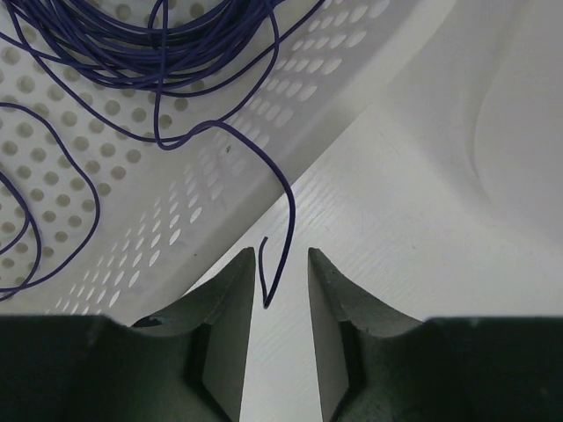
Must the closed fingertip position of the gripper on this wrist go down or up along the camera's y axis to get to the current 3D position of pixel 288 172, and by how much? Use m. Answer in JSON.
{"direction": "up", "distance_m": 0.030}

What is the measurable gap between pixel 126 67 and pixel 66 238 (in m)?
0.095

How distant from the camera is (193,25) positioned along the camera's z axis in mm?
152

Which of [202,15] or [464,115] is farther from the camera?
[464,115]

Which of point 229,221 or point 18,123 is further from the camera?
point 18,123

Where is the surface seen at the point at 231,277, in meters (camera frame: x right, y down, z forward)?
(-0.016, 0.019, 0.107)

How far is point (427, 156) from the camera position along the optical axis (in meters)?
0.207

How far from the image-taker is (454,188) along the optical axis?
0.714ft

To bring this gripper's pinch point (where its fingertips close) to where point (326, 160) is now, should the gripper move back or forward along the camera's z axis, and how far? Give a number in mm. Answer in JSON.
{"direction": "forward", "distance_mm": 47}

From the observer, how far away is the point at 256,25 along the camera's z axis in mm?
156

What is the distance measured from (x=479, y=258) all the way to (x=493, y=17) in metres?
0.150

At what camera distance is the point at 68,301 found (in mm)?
168

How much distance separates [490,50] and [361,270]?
0.485 ft

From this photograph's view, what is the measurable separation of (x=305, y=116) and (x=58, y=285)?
6.56 inches

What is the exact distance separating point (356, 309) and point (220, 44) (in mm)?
128

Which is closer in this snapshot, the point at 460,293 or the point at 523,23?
the point at 523,23

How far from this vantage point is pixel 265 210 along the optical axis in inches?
4.21

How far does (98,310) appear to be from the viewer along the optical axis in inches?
5.25

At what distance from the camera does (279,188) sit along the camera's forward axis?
0.345 feet

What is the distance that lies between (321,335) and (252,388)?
0.581 feet

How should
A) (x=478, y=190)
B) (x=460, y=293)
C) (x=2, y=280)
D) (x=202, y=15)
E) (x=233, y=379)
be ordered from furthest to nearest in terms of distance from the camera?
(x=460, y=293) > (x=478, y=190) > (x=2, y=280) > (x=202, y=15) > (x=233, y=379)

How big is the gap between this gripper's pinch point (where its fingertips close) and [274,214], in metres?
0.056

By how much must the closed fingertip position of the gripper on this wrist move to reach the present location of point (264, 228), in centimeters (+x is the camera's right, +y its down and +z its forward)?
(-1.0, -1.0, 5.5)

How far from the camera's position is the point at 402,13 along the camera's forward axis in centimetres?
9.9

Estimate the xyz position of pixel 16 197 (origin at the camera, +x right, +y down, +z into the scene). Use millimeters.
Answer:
(-131, -9, 168)

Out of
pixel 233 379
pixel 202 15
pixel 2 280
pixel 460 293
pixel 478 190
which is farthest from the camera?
pixel 460 293

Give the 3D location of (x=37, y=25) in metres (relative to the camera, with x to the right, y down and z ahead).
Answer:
(-0.104, -0.081, 0.144)
